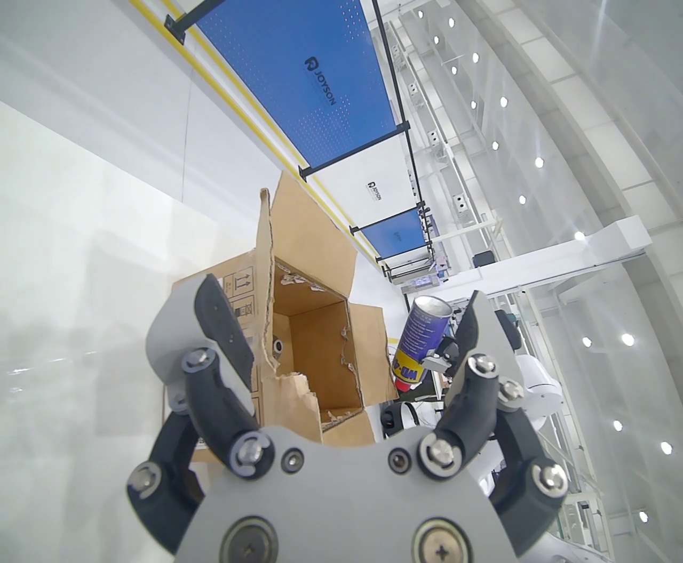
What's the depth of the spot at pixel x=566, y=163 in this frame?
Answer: 6.1 meters
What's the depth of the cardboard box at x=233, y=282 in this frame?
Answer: 0.3 meters
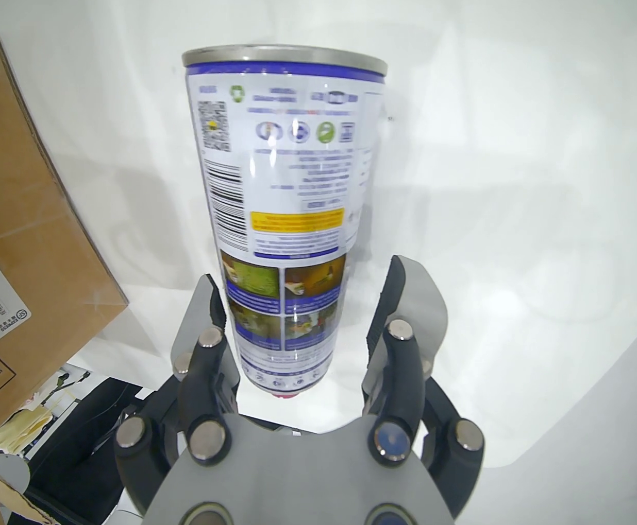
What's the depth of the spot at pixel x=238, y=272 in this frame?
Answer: 0.1 meters
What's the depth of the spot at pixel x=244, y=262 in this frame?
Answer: 0.1 meters
